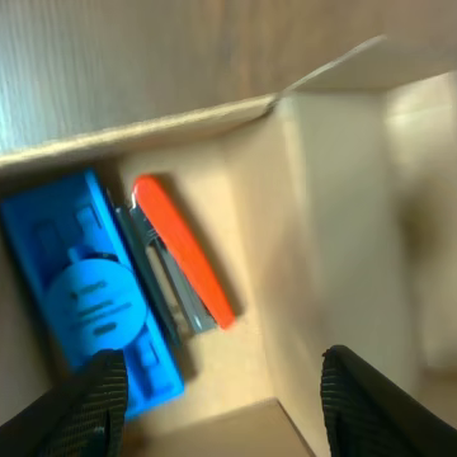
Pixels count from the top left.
gripper to the box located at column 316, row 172 move?? left right up down fwd back Answer: Right: 4.0 cm; up: 2.0 cm; forward: 9.7 cm
